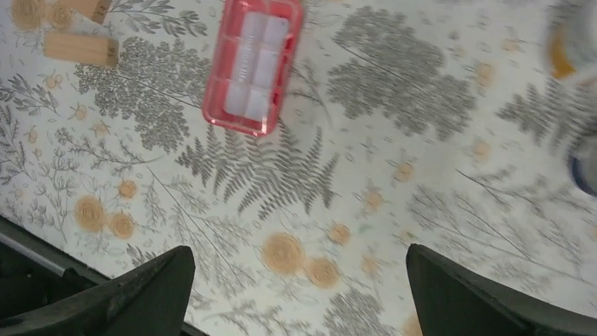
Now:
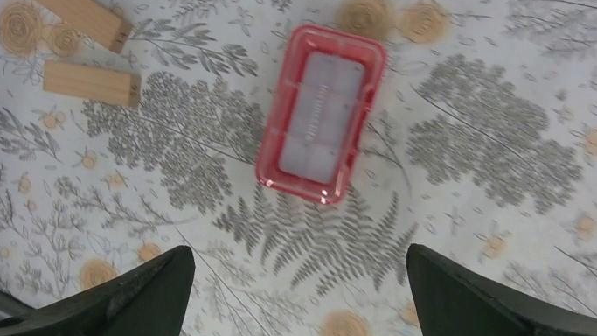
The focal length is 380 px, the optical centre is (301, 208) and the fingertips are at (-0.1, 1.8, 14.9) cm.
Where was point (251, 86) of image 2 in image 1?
[202, 44]
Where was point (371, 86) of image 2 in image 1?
[291, 35]
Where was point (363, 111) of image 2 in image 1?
[284, 57]
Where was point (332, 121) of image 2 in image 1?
[263, 68]
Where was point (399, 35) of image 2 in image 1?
out of view
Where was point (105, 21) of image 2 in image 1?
out of view
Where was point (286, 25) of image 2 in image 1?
out of view
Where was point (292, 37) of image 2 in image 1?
out of view
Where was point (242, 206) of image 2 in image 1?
[198, 145]
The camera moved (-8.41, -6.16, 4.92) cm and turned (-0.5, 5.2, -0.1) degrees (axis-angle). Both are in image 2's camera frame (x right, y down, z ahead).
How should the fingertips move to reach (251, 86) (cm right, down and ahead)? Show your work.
Match in image 1: (202, 44)
Lens distortion: small
Without the rotation = (202, 44) rotated by (0.5, -5.2, 0.1) degrees = (164, 35)
Disparity in x = 164 - 251 = -87 px
Pixels from centre = 164 - 301 = -137 px
Depth = (focal length · move right - pixels from centre · move ahead) / disparity = (380 · (-8.41) - (-137) · 4.92) / (-87) = (-3195.8 - (-674.04)) / (-87) = -2521.76 / (-87) = 29.0 cm
Right of the camera = (x - centre x) · depth / focal length = (251 - 301) · 29.0 / 380 = -3.8 cm
Down from the camera = (y - centre y) · depth / focal length = (86 - 208) · 29.0 / 380 = -9.3 cm
From the fingertips = (right, down, depth) - fingertips = (-3.8, -9.3, 29.0) - (-0.1, 1.8, 14.9) = (-3.7, -11.1, 14.1) cm
Is that point where the fingertips would close? no
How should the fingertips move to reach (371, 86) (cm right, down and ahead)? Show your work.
Match in image 1: (291, 35)
Lens distortion: small
Without the rotation = (291, 35) rotated by (0.5, -5.2, 0.1) degrees = (257, 30)
Disparity in x = 257 - 371 = -114 px
Pixels from centre = 257 - 301 = -44 px
Depth = (focal length · move right - pixels from centre · move ahead) / disparity = (380 · (-8.41) - (-44) · 4.92) / (-114) = (-3195.8 - (-216.48)) / (-114) = -2979.32 / (-114) = 26.1 cm
Right of the camera = (x - centre x) · depth / focal length = (371 - 301) · 26.1 / 380 = 4.8 cm
Down from the camera = (y - centre y) · depth / focal length = (86 - 208) · 26.1 / 380 = -8.4 cm
From the fingertips = (right, down, depth) - fingertips = (4.8, -8.4, 26.1) - (-0.1, 1.8, 14.9) = (4.9, -10.2, 11.2) cm
Is that point where the fingertips would close? no
